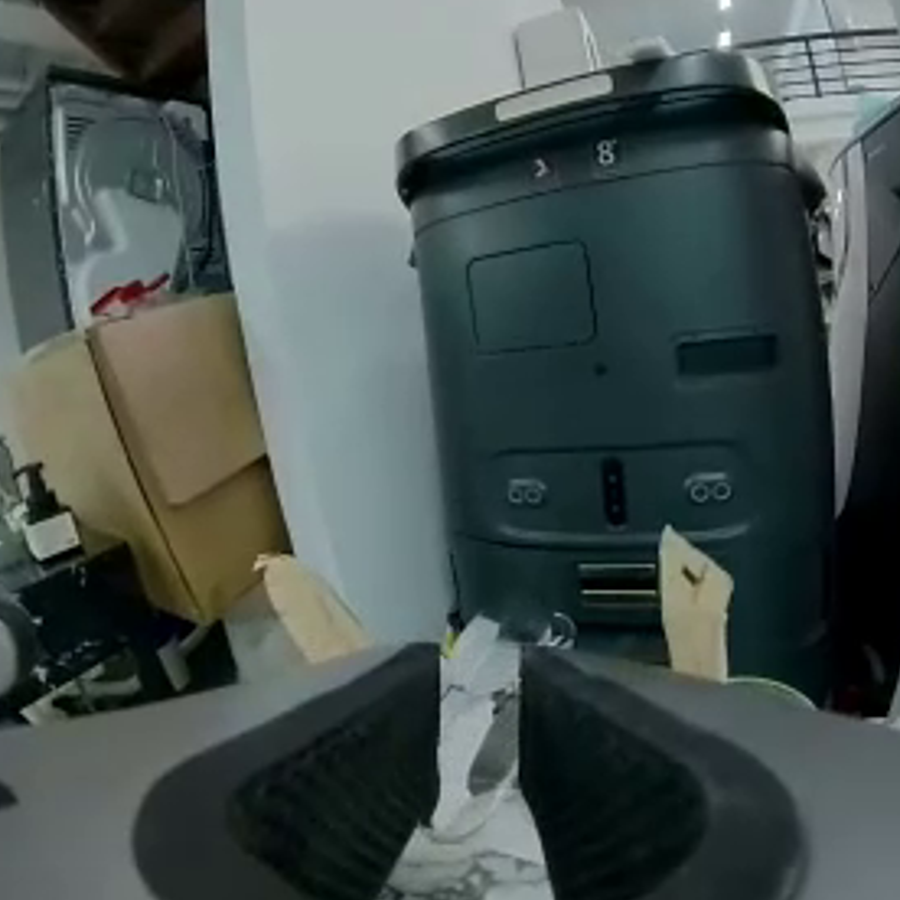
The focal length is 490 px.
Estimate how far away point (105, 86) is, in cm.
109.5
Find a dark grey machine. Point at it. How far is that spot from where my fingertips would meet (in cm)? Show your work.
Where the fingertips would meet: pixel (449, 630), depth ≈ 10.7 cm
Dark grey machine: pixel (621, 379), depth ≈ 56.2 cm
Forward = object depth − fingertip depth = 56.2 − 10.7 = 45.5 cm
Right of the fingertips ≈ 17.3 cm
Down from the fingertips ≈ -7.5 cm
Distance = √(forward² + right² + down²) = √(45.5² + 17.3² + (-7.5)²) = 49.3 cm
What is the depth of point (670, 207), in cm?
50.8
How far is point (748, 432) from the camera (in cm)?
52.7
